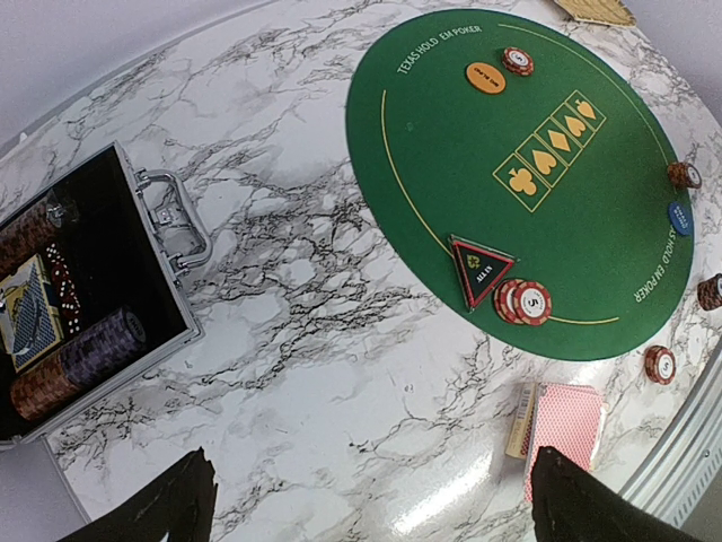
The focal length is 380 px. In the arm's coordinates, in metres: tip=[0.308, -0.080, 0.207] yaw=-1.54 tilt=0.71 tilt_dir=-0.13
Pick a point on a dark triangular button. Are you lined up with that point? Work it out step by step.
Dark triangular button: at (480, 269)
Spot straight below the gripper: (338, 414)
Gap right in the image ≈ 0.124 m
Gap up in the image ≈ 0.118 m
Image right, in the arm's axes = (cos(yaw), sin(yaw)) = (cos(-1.54), sin(-1.54)) = (0.031, -1.000)
Image up, in the arm's axes = (-sin(yaw), cos(yaw)) = (1.000, 0.031)
Move = gap right × image right + gap up × image up = 0.124 × (0.031, -1.000) + 0.118 × (1.000, 0.031) = (0.122, -0.120) m
New position = tip + move = (0.308, -0.080) + (0.122, -0.120) = (0.430, -0.200) m
Distance to move = √(0.122² + (-0.120)²) = 0.171 m
Lined up (within 0.02 m)? 0.171 ≥ 0.02, so no
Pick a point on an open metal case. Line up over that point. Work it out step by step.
Open metal case: at (68, 306)
Spot straight below the gripper: (338, 414)
Gap right in the image ≈ -0.239 m
Gap up in the image ≈ 0.075 m
Image right, in the arm's axes = (cos(yaw), sin(yaw)) = (cos(-1.54), sin(-1.54)) = (0.031, -1.000)
Image up, in the arm's axes = (-sin(yaw), cos(yaw)) = (1.000, 0.031)
Move = gap right × image right + gap up × image up = -0.239 × (0.031, -1.000) + 0.075 × (1.000, 0.031) = (0.068, 0.241) m
New position = tip + move = (0.308, -0.080) + (0.068, 0.241) = (0.376, 0.161) m
Distance to move = √(0.068² + 0.241²) = 0.250 m
Lined up before the move (within 0.02 m)? 0.250 ≥ 0.02, so no
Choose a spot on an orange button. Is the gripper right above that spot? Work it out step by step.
Orange button: at (485, 77)
Spot straight below the gripper: (338, 414)
Gap right in the image ≈ 0.168 m
Gap up in the image ≈ 0.358 m
Image right, in the arm's axes = (cos(yaw), sin(yaw)) = (cos(-1.54), sin(-1.54)) = (0.031, -1.000)
Image up, in the arm's axes = (-sin(yaw), cos(yaw)) = (1.000, 0.031)
Move = gap right × image right + gap up × image up = 0.168 × (0.031, -1.000) + 0.358 × (1.000, 0.031) = (0.363, -0.157) m
New position = tip + move = (0.308, -0.080) + (0.363, -0.157) = (0.671, -0.237) m
Distance to move = √(0.363² + (-0.157)²) = 0.395 m
Lined up (within 0.02 m)? 0.395 ≥ 0.02, so no
